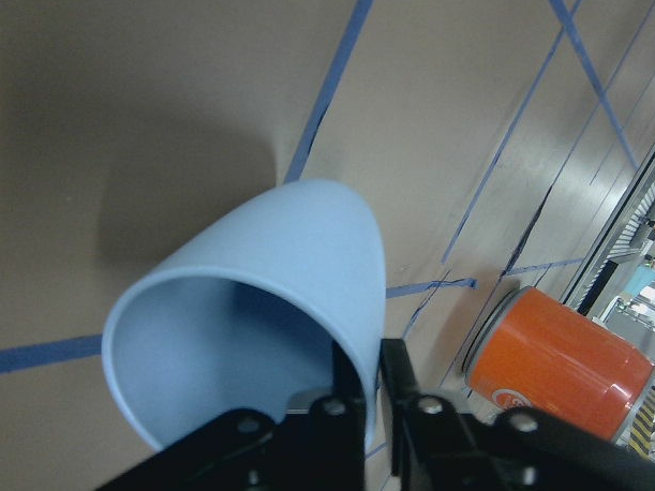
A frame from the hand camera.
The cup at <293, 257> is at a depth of 14.1cm.
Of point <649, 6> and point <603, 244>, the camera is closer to point <649, 6>.
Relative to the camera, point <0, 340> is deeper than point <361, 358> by 3.5cm.
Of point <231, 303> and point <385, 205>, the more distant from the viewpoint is point <385, 205>.
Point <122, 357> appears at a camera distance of 14.9cm.
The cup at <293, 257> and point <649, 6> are 59.5cm apart.
